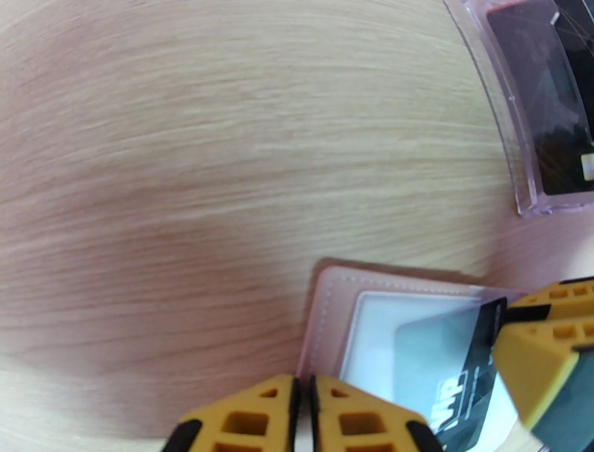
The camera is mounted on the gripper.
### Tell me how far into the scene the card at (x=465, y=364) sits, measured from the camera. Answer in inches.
4.3 in from the camera.

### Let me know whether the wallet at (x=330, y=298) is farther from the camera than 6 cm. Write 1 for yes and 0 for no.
1

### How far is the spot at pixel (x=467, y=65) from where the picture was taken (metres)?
It's 0.098 m away.

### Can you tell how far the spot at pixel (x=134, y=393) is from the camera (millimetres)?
Estimated at 80 mm.

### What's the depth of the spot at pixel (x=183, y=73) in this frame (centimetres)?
I'd say 7.5 cm.

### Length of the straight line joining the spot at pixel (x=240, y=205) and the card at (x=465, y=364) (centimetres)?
Close to 10.9 cm.

